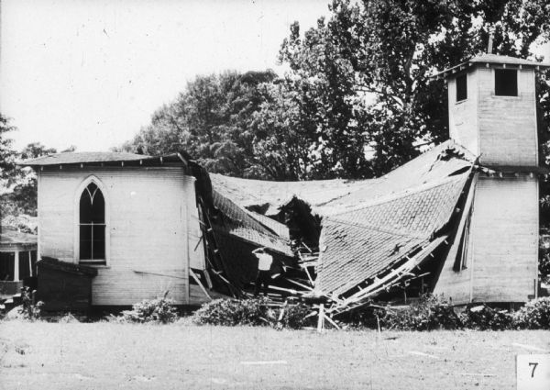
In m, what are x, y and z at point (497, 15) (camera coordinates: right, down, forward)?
(12.31, -9.95, 33.28)

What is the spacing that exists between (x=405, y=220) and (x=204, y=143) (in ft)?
115

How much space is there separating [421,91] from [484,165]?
1282cm

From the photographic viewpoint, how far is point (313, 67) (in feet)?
118

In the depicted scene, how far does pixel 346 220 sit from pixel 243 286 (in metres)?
4.74

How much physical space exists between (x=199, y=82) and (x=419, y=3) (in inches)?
1035

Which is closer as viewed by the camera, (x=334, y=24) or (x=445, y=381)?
(x=445, y=381)

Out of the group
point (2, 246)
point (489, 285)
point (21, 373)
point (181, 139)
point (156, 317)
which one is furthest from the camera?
point (181, 139)

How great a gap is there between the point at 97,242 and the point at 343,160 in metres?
20.3

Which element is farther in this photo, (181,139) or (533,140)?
(181,139)

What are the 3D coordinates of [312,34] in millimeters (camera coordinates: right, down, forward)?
(2248, -9712, 36375)

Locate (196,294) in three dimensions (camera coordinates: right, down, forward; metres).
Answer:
(-2.62, 3.31, 20.08)

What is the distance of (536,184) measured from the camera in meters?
22.9

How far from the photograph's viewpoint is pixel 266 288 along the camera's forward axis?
20.1m

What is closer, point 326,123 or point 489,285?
point 489,285

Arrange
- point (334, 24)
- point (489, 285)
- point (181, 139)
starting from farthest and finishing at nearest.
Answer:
point (181, 139) > point (334, 24) > point (489, 285)

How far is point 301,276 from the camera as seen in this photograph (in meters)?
22.0

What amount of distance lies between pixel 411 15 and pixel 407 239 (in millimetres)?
18021

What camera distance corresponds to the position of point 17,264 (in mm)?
27766

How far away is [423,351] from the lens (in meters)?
13.8

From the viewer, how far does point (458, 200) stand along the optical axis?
64.5 ft

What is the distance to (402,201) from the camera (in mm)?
21344

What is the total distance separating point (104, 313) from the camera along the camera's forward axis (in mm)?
19344
